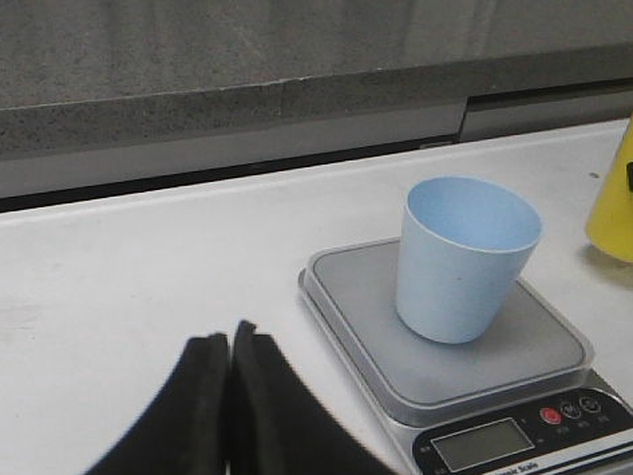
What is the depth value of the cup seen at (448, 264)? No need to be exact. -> 14 inches
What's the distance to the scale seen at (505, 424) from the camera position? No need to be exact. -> 15 inches
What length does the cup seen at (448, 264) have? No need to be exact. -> 4 inches
